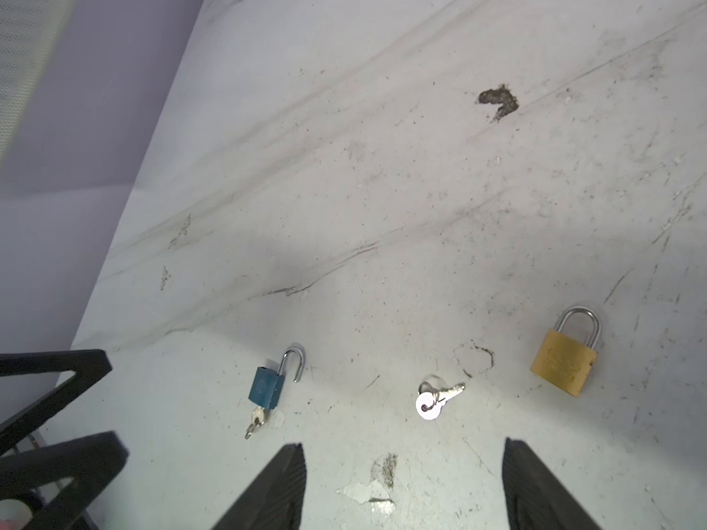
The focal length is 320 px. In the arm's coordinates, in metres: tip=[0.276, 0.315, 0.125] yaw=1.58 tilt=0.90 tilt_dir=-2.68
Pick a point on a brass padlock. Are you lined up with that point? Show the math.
Brass padlock: at (564, 358)
Where the gripper would land if lowered vertically: (485, 423)
Error right in the picture ≈ 0.046 m
Error up in the picture ≈ 0.032 m
Picture right, in the arm's axes = (cos(yaw), sin(yaw)) = (cos(1.58), sin(1.58)) = (-0.009, 1.000)
Picture up, in the arm's axes = (-sin(yaw), cos(yaw)) = (-1.000, -0.009)
Move = error right * picture right + error up * picture up = 0.046 * (-0.009, 1.000) + 0.032 * (-1.000, -0.009) = (-0.032, 0.046) m
New position = tip + move = (0.276, 0.315) + (-0.032, 0.046) = (0.244, 0.361) m
Distance to move = sqrt((-0.032)^2 + 0.046^2) = 0.056 m
Lined up (within 0.02 m)? 0.056 >= 0.02, so no
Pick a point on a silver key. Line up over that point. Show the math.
Silver key: at (258, 418)
Where the gripper would land if lowered vertically: (485, 423)
Error right in the picture ≈ -0.178 m
Error up in the picture ≈ -0.001 m
Picture right, in the arm's axes = (cos(yaw), sin(yaw)) = (cos(1.58), sin(1.58)) = (-0.009, 1.000)
Picture up, in the arm's axes = (-sin(yaw), cos(yaw)) = (-1.000, -0.009)
Move = error right * picture right + error up * picture up = -0.178 * (-0.009, 1.000) + (-0.001) * (-1.000, -0.009) = (0.003, -0.178) m
New position = tip + move = (0.276, 0.315) + (0.003, -0.178) = (0.279, 0.137) m
Distance to move = sqrt(0.003^2 + (-0.178)^2) = 0.178 m
Already lined up (within 0.02 m)? 0.178 >= 0.02, so no
